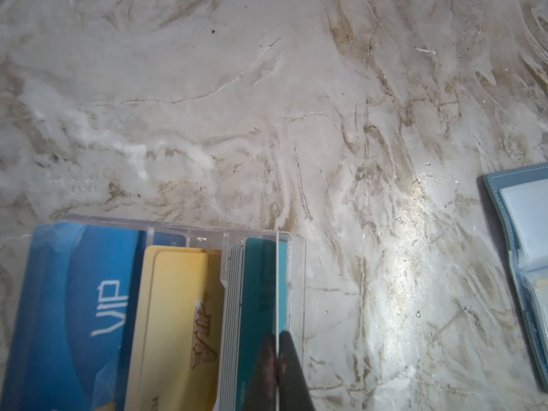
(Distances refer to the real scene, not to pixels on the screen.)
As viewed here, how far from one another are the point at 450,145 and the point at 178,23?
0.236 metres

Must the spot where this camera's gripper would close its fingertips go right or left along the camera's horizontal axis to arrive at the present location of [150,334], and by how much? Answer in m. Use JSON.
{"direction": "left", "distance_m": 0.051}

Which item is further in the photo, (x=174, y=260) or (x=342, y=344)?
(x=342, y=344)

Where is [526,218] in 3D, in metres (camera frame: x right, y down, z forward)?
(0.193, 0.010, 0.175)

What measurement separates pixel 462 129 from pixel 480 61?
6.6cm

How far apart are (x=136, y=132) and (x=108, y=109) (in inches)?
1.03

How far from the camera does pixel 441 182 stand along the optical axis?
0.604 ft

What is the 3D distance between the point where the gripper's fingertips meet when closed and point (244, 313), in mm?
22

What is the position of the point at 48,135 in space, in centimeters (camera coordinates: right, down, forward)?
(-15.6, -4.5, 16.4)

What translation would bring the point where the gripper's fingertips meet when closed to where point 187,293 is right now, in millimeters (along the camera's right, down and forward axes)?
(-40, -17, 15)

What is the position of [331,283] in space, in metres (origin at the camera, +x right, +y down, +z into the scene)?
(0.041, 0.053, 0.163)

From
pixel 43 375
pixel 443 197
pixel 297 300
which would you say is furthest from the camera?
pixel 443 197

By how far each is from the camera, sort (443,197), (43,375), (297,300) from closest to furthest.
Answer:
(43,375) < (297,300) < (443,197)

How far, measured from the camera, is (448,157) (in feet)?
0.619

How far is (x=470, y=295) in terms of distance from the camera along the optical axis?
0.170 meters

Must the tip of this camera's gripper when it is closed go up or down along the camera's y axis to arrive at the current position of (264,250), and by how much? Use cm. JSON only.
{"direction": "up", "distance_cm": 3.3}

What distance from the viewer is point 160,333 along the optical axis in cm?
9.6

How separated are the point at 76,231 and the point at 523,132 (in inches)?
12.51

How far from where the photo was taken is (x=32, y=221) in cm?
15.3

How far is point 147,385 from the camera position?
91 millimetres

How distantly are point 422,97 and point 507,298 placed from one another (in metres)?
0.162

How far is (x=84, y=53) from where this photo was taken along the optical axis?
6.98 inches

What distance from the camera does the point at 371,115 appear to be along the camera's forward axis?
0.621ft

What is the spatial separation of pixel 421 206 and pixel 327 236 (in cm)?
7.9

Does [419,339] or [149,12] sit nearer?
[419,339]

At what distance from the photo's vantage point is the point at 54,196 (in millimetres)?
157

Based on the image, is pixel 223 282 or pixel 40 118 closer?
pixel 223 282
